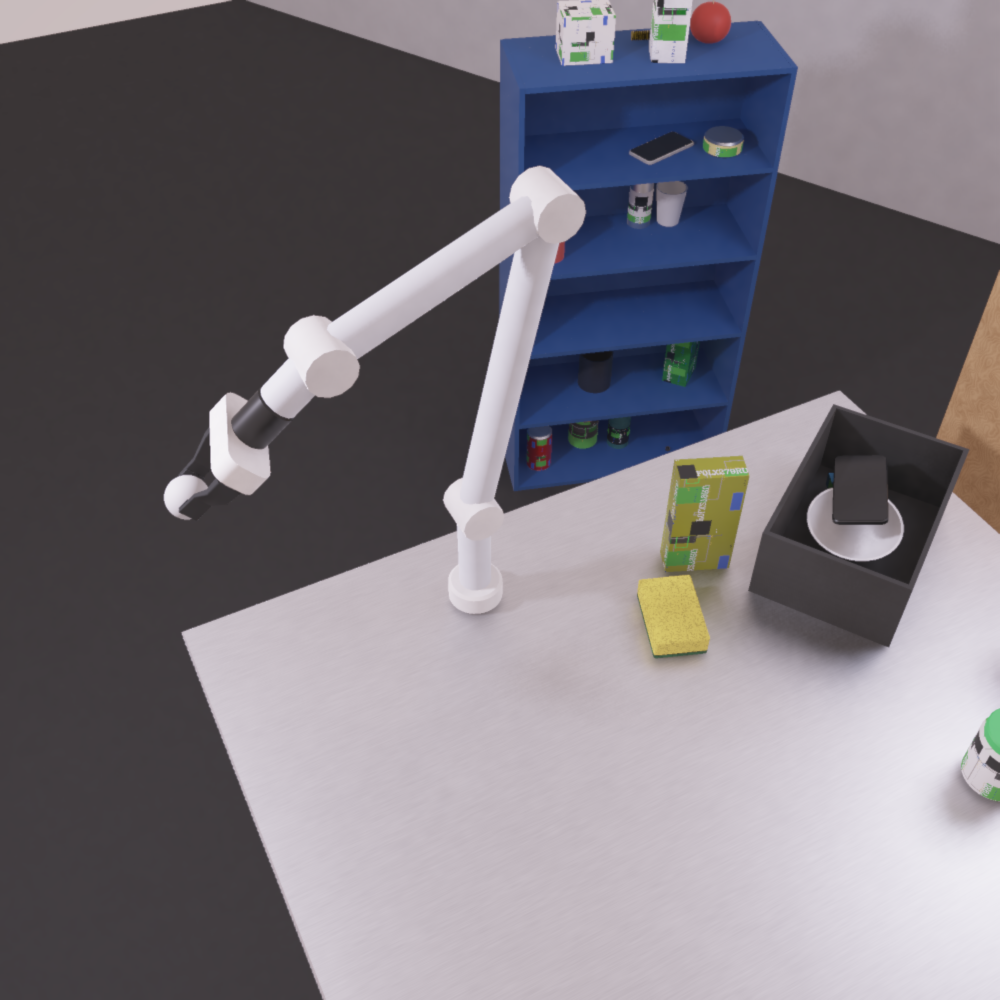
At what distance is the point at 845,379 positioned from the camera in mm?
3302

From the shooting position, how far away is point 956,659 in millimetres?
1488

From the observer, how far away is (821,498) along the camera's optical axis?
1.600 metres

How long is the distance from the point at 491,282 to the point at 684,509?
2.278 metres

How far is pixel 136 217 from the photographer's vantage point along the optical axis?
3.917m

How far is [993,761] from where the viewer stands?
129.6 centimetres

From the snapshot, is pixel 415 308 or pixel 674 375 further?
pixel 674 375

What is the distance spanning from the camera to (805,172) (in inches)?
160.38

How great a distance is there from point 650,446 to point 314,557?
965 mm

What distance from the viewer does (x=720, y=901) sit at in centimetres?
125.5

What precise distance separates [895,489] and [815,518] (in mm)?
192

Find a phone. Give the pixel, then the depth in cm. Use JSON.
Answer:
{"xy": [860, 490], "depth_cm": 157.6}

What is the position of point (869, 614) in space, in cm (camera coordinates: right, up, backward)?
(48.8, -15.1, -148.0)

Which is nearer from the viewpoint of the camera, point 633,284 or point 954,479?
point 954,479

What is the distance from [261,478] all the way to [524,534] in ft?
1.924

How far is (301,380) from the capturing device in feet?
3.638

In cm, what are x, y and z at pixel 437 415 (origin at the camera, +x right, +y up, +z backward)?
(-17.8, 24.1, -318.9)

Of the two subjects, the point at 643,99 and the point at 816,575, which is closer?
the point at 816,575
